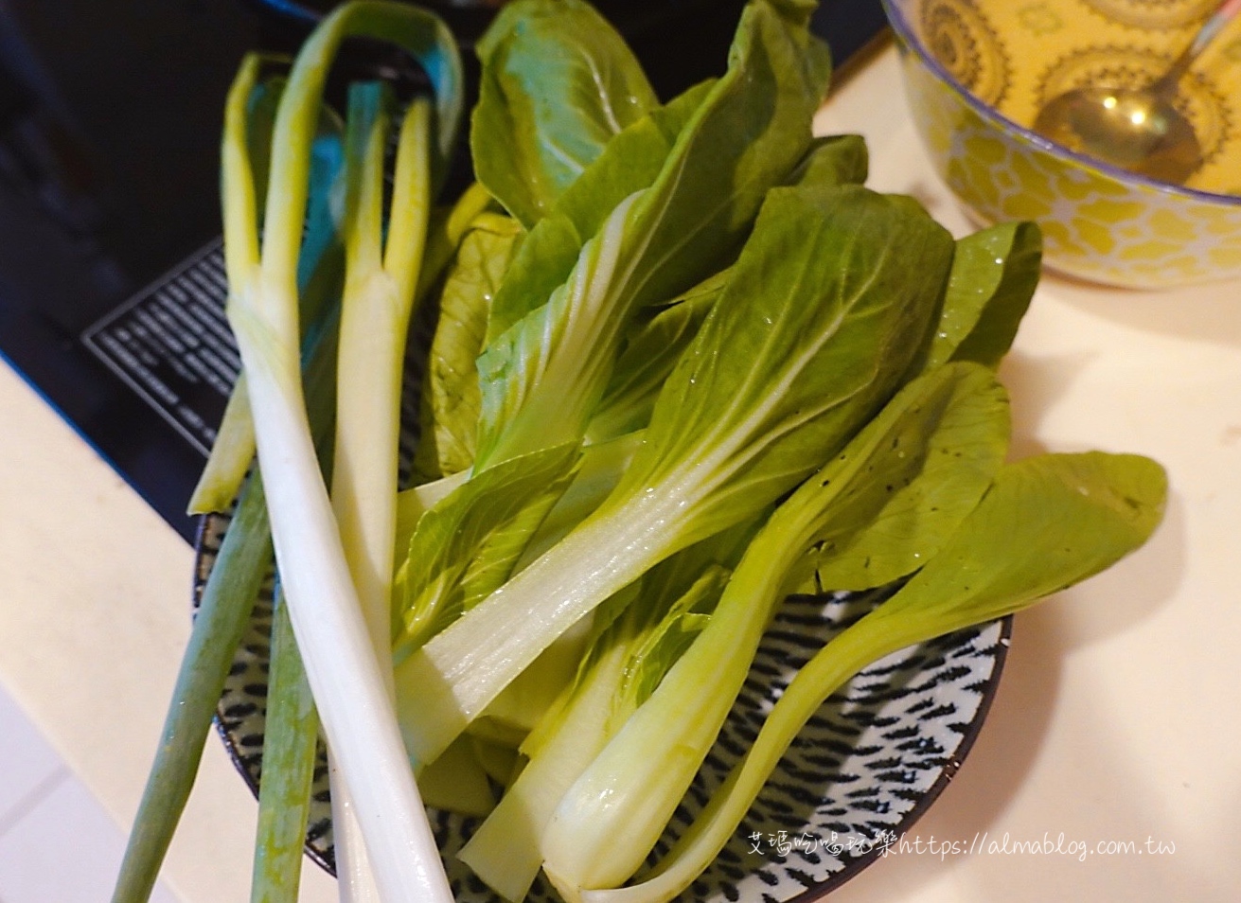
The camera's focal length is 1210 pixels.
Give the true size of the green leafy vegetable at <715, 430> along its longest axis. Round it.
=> Around 18cm long.
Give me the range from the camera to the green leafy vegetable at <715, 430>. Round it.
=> The depth is 29cm.
